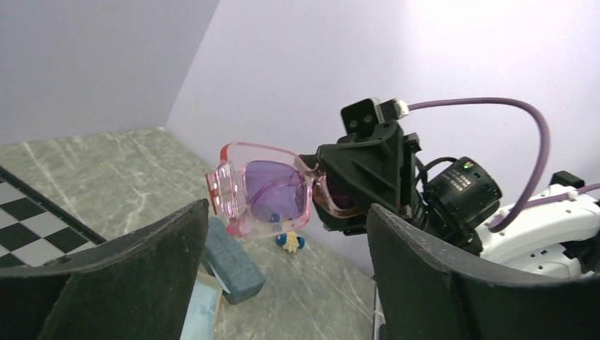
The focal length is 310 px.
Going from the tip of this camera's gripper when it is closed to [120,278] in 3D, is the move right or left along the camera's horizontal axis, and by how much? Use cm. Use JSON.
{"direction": "left", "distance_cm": 3.9}

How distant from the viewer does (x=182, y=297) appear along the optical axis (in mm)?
116

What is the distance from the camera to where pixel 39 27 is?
0.441m

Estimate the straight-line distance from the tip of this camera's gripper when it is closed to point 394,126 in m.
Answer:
0.163

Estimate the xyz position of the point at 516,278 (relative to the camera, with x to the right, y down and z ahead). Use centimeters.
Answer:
(4.5, 2.2, 6.2)

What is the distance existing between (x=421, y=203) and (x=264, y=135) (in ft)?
1.824

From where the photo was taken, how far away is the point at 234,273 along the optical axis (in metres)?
0.481

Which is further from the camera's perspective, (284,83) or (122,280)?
(284,83)

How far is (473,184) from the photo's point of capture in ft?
0.959

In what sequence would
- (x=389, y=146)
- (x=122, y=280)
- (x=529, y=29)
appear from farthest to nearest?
(x=529, y=29), (x=389, y=146), (x=122, y=280)

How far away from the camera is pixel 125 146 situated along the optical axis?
66.9 cm

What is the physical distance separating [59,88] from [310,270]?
581mm

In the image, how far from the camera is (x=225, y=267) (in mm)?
481

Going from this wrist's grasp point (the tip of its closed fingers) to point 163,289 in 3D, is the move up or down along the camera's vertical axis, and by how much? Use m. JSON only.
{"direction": "down", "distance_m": 0.022}

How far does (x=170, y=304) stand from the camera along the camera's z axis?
0.348ft

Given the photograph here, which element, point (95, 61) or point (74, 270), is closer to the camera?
point (74, 270)

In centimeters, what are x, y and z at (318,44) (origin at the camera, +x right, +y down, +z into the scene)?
(4.4, -29.7, 71.0)

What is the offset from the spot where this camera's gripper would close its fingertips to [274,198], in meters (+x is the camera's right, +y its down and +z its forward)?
(-0.006, -0.004, 0.006)

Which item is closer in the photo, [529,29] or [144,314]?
[144,314]

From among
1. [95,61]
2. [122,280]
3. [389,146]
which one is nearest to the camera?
[122,280]

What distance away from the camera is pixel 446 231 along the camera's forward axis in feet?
0.994

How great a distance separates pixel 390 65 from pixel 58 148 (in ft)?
2.245

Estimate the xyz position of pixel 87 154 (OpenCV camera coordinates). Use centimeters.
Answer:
(-40.4, -3.3, 57.7)

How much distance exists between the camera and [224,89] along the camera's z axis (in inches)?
31.27

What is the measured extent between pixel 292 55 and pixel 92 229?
1.786 feet

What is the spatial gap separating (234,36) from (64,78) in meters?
0.384

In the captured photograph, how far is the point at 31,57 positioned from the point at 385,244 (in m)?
0.586
